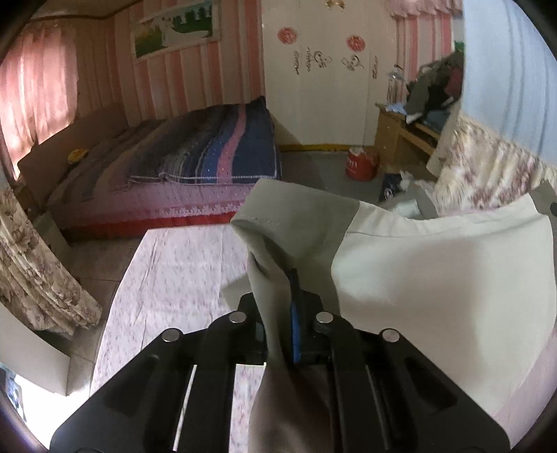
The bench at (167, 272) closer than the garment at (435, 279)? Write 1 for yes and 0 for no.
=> 0
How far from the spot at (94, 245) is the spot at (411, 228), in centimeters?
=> They're about 200.4 cm apart.
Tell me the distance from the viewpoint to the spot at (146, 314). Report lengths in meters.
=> Roughly 0.264 m from the viewpoint.
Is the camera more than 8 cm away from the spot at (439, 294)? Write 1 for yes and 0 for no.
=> 1
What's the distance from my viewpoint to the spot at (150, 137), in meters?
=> Close to 1.641 m.
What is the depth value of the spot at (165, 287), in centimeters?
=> Maybe 30.3 cm.
